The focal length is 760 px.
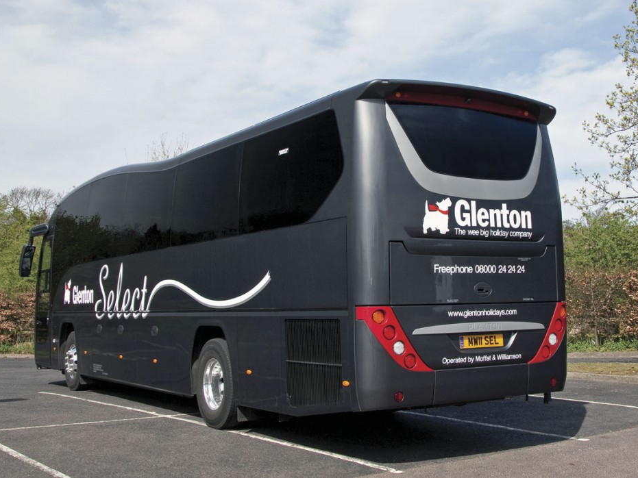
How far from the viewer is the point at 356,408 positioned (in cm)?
692

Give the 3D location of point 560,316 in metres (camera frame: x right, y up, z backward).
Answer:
(2.60, -0.83, -8.18)

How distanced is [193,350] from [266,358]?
1.90 metres

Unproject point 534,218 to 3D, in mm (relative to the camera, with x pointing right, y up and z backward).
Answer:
(2285, 221, -8037)

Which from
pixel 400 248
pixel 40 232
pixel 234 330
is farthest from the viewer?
pixel 40 232

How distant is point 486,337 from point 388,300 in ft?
3.99

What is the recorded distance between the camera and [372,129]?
723 centimetres

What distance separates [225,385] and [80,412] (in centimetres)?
307

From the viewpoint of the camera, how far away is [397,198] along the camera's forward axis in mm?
7153

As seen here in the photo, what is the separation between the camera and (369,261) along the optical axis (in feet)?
22.8

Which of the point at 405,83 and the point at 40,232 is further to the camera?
the point at 40,232

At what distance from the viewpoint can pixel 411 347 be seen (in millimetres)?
7091

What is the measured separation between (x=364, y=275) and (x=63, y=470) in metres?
3.33

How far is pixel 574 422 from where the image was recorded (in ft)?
31.8

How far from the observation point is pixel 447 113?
7715mm

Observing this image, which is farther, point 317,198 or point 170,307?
point 170,307

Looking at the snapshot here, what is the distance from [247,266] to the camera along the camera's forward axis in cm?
871

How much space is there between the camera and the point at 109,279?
40.5 ft

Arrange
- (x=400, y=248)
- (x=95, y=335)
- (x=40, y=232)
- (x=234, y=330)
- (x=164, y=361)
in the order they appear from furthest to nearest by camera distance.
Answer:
(x=40, y=232) → (x=95, y=335) → (x=164, y=361) → (x=234, y=330) → (x=400, y=248)

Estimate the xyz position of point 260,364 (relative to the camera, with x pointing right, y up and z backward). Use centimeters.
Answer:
(-65, -140, -841)

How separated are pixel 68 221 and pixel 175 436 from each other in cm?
688

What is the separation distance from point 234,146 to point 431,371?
3.96m

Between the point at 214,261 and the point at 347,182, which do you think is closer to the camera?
the point at 347,182
